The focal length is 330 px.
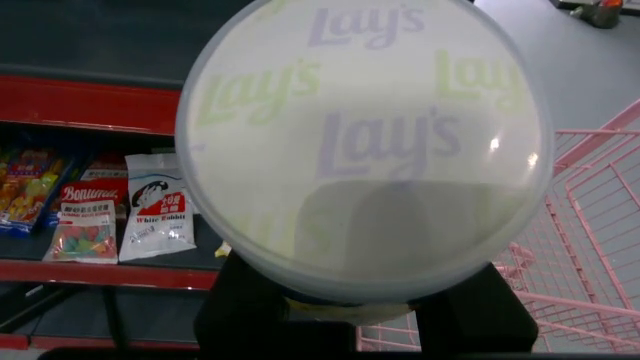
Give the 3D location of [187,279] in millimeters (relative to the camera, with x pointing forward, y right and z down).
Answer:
(627, -246, 189)

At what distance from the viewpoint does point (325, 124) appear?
2.81 inches

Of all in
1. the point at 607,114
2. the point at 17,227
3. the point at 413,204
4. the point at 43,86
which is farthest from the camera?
the point at 607,114

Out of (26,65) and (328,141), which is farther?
(26,65)

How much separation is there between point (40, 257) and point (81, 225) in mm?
86

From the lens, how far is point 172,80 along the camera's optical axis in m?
0.286

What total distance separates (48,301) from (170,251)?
0.582 metres

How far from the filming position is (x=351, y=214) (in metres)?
0.065

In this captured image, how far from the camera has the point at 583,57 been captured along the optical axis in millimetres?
2557

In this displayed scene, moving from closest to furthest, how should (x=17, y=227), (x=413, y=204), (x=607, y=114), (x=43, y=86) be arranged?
(x=413, y=204), (x=43, y=86), (x=17, y=227), (x=607, y=114)

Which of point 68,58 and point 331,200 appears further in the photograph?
point 68,58

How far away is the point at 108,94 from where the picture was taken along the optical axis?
282 millimetres

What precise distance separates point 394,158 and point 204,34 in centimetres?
34.5

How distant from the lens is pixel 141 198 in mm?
647

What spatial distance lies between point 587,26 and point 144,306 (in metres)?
3.804

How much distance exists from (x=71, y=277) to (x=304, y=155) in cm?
73.6

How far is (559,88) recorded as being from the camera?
2306 millimetres

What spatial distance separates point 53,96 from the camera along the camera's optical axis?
283 millimetres

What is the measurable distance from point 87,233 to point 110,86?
461 mm

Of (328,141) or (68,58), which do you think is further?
(68,58)

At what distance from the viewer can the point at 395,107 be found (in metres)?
0.072

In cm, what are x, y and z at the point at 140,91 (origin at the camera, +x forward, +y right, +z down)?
(28.2, -15.1, -7.8)

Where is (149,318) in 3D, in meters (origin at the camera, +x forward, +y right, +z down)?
(0.933, -0.474, 0.393)
